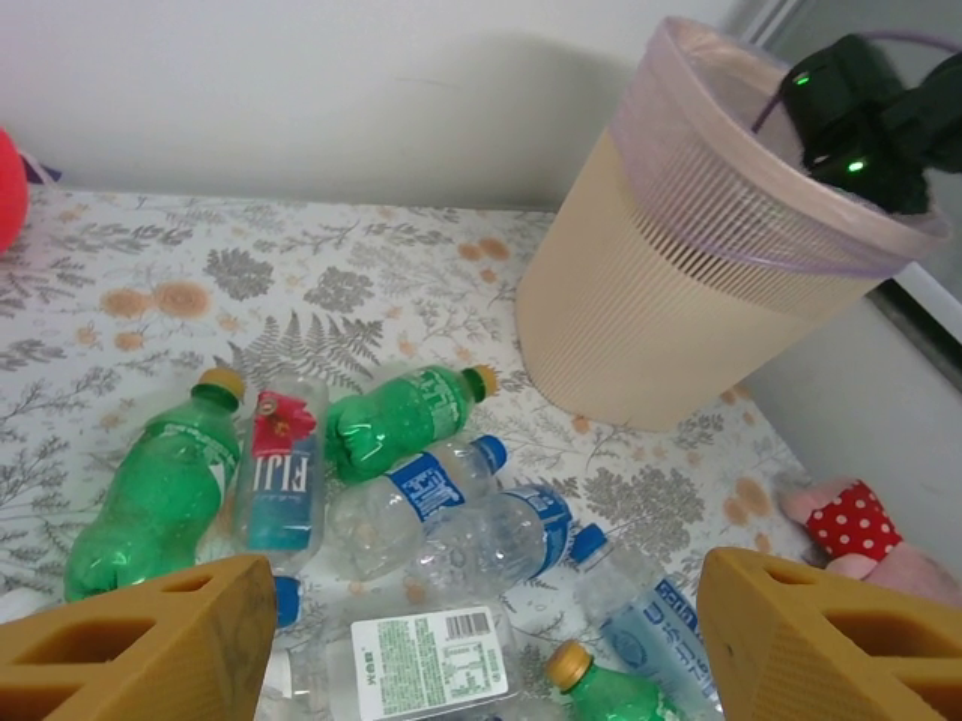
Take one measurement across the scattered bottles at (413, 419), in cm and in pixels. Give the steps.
True size ≈ 5.8 cm
Edge pixels: (396, 378), (425, 449)
Apparent size = √((425 − 396)² + (449 − 378)²) = 77 px
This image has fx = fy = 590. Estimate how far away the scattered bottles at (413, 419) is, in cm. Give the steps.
Distance from the camera = focal length × true size ÷ apparent size = 590 × 5.8 ÷ 77 = 44.4 cm
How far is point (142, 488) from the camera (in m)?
0.327
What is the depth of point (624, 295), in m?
0.485
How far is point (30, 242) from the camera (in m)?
0.454
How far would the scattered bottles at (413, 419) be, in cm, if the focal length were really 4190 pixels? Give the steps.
Distance from the camera = focal length × true size ÷ apparent size = 4190 × 5.8 ÷ 77 = 315.6 cm
